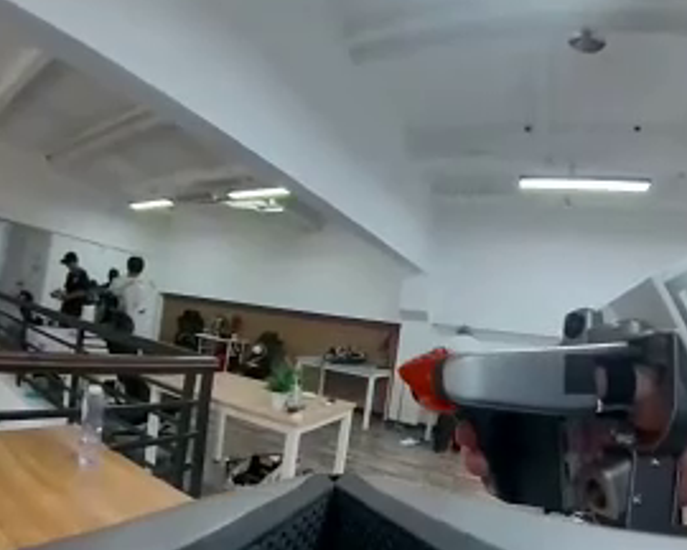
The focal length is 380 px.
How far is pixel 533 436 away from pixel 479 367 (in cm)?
7.5

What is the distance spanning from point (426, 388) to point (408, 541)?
14.4 centimetres

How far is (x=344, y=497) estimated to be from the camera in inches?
3.63

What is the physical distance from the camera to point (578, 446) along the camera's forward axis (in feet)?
0.68

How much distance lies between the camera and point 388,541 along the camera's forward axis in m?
0.08

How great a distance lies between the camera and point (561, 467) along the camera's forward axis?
0.682ft

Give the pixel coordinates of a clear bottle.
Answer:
[90,416]

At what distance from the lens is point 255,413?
1.63m

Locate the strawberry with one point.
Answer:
(421, 383)

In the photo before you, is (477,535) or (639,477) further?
(639,477)

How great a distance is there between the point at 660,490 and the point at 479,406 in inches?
5.06

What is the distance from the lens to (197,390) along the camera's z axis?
151.4cm

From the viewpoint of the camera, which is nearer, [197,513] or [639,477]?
[197,513]

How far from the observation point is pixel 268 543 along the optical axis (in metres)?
0.07

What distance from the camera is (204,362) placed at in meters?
1.50

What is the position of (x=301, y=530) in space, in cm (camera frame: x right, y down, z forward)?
(-1.0, 6.3, 8.4)

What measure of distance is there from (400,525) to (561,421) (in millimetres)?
188

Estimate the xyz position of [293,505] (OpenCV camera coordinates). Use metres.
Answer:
(-0.012, 0.057, 0.086)
